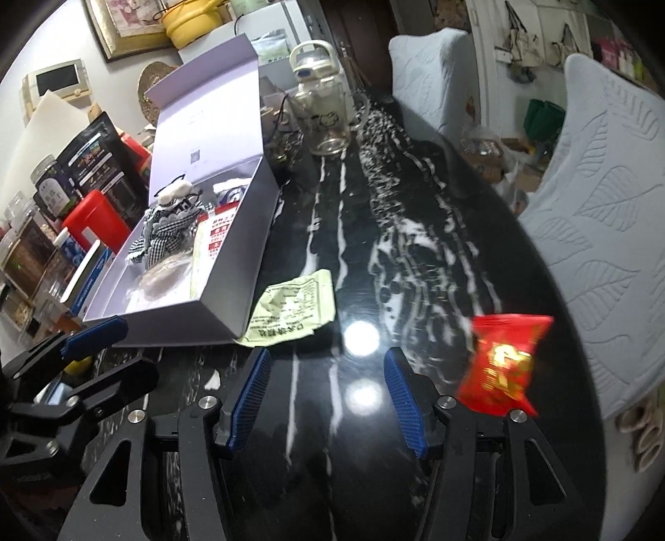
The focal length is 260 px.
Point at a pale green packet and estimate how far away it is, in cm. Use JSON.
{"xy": [289, 311], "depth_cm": 18.5}
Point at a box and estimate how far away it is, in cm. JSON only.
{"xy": [208, 137], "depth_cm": 30.4}
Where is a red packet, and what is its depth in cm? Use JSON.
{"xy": [495, 384], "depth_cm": 9.9}
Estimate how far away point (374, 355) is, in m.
0.16
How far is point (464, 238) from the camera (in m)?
0.20
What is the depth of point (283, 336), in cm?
17.5
